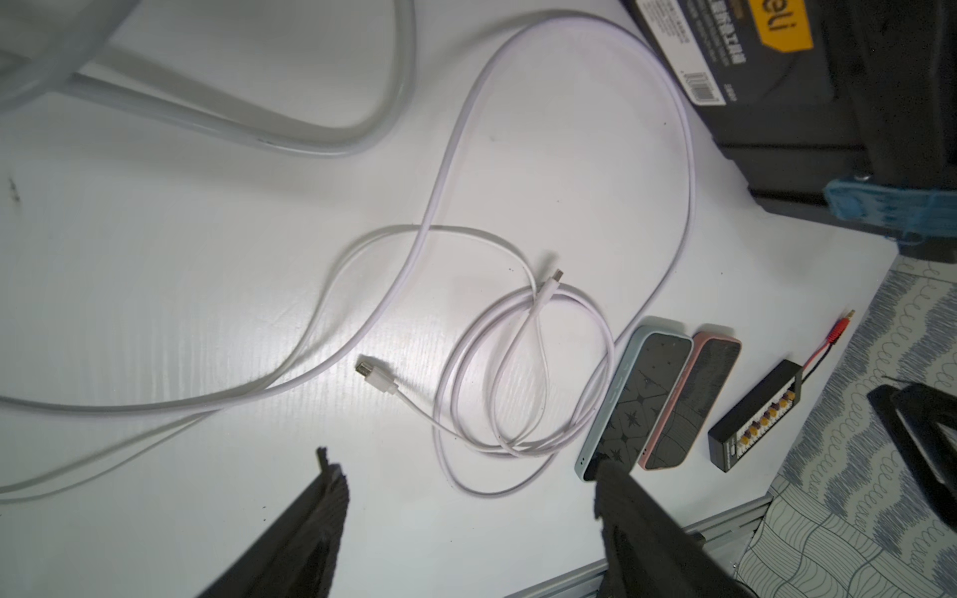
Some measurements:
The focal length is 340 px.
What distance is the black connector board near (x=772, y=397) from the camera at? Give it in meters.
0.391 meters
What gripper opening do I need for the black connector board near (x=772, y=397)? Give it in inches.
2.0 inches
